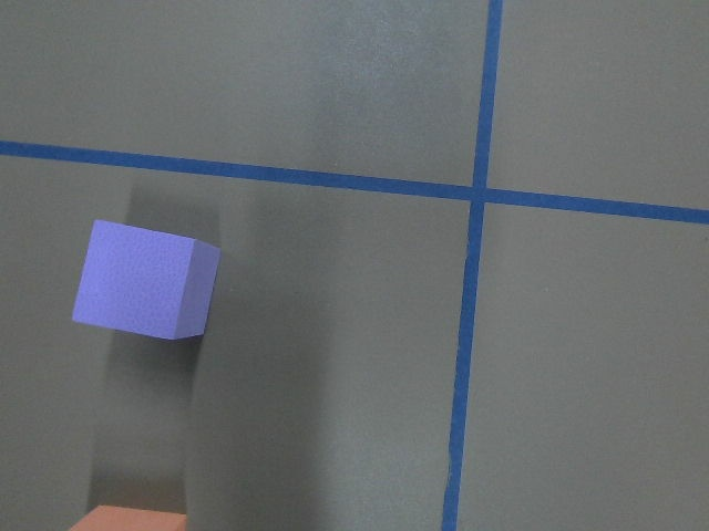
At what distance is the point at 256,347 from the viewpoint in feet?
1.157

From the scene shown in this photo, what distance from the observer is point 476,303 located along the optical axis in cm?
35.6

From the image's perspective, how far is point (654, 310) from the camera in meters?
0.356

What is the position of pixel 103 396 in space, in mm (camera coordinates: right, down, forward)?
(-172, 91, 350)

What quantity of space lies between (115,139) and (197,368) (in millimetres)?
172

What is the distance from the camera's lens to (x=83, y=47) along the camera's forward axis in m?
0.366

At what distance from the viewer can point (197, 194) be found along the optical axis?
1.180ft

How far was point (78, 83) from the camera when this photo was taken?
36.4 cm

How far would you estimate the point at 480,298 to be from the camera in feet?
1.168

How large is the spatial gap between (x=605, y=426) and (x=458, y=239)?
0.536 feet

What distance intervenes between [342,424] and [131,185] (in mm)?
223

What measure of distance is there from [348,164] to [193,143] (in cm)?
11.1

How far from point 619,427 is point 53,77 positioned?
468 mm

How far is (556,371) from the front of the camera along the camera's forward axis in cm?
35.3

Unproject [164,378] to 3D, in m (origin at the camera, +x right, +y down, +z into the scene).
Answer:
(-0.131, 0.079, 0.351)

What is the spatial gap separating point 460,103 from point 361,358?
0.637 feet

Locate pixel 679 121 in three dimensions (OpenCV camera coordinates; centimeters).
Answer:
(23.3, -10.2, 36.5)

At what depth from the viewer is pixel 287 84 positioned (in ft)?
1.199
